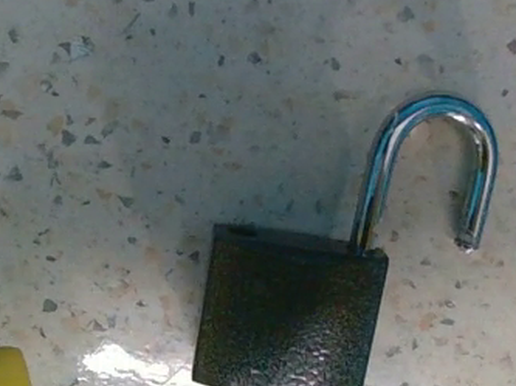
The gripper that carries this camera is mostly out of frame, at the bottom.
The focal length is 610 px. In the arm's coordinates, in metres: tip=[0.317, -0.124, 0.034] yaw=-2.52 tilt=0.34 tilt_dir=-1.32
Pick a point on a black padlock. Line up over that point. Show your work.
Black padlock: at (290, 313)
Going straight down, the gripper lands at: (263, 347)
Offset right in the picture ≈ 0.005 m
Offset up in the picture ≈ 0.006 m
Picture right, in the arm's axes = (cos(yaw), sin(yaw)) = (cos(-2.52), sin(-2.52)) = (-0.813, -0.582)
Picture up, in the arm's axes = (-sin(yaw), cos(yaw)) = (0.582, -0.813)
Move = offset right · picture right + offset up · picture up = 0.005 · (-0.813, -0.582) + 0.006 · (0.582, -0.813) = (-0.001, -0.008) m
Target = tip + move = (0.317, -0.124) + (-0.001, -0.008) = (0.316, -0.132) m
Distance to move = √((-0.001)² + (-0.008)²) = 0.008 m
Lined up before the move (within 0.02 m)? 0.008 < 0.02, so yes
